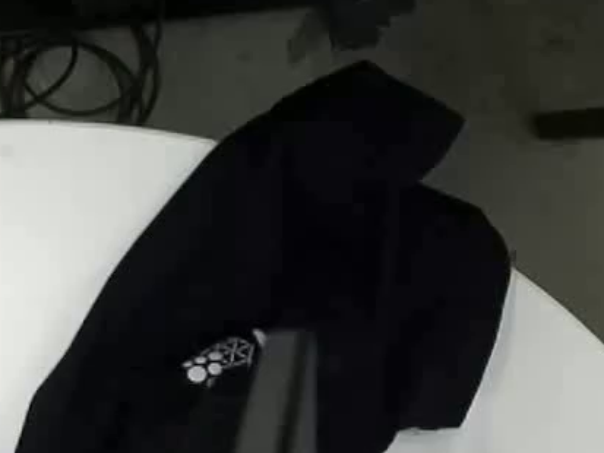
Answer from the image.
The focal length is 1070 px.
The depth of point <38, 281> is 56.8 cm.
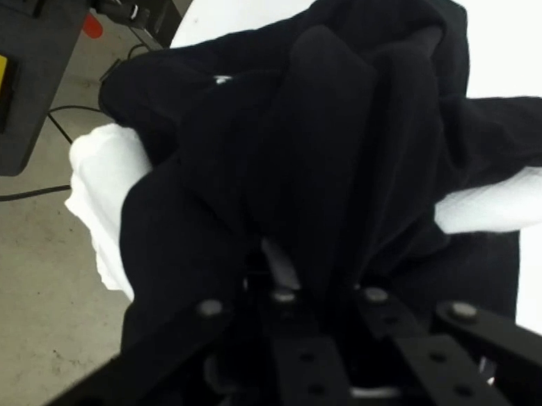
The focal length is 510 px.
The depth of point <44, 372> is 143.1 cm.
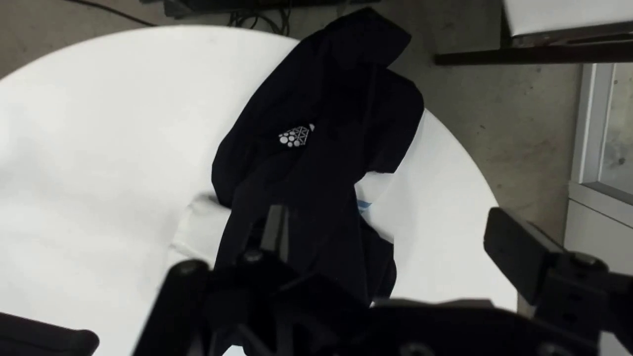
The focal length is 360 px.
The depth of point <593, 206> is 132.9 cm.
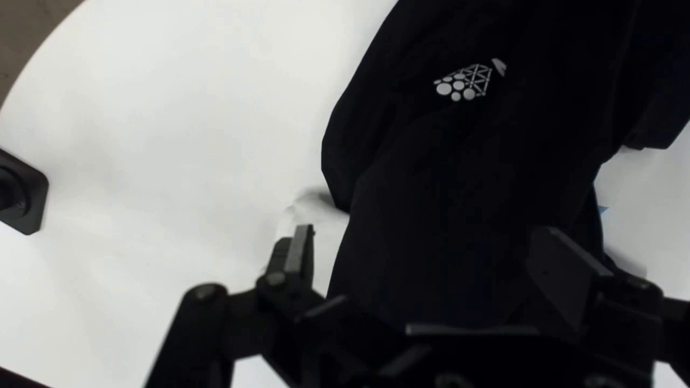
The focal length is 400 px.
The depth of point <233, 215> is 37.8 cm.
